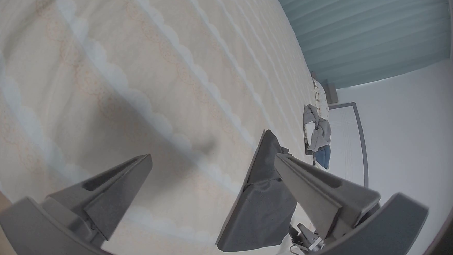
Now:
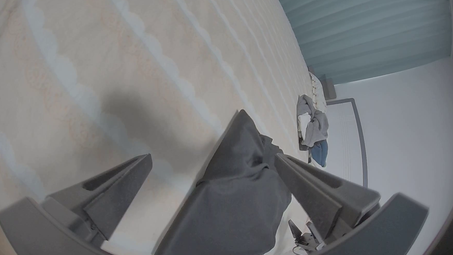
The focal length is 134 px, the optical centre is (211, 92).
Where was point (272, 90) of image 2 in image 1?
[285, 106]
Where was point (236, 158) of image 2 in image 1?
[268, 166]
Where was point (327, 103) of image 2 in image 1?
[330, 108]
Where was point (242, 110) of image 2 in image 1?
[268, 130]
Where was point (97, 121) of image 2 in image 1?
[190, 156]
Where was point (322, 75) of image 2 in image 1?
[324, 80]
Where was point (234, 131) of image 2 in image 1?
[265, 146]
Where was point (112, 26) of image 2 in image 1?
[187, 79]
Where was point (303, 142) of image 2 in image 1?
[309, 148]
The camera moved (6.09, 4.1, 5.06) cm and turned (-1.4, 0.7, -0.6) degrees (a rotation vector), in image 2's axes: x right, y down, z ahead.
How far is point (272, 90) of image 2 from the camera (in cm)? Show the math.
In image 1: (285, 106)
Lens distortion: too large to triangulate
Depth by eye ≈ 31.9 cm
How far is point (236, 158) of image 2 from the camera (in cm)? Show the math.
In image 1: (268, 166)
Lens distortion: too large to triangulate
Depth by eye ≈ 14.6 cm
